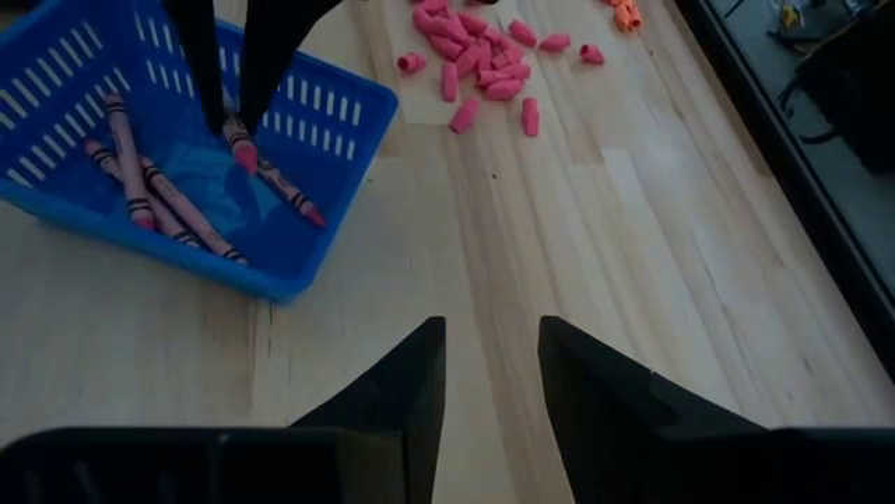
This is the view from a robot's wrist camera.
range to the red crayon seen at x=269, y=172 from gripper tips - 176 mm.
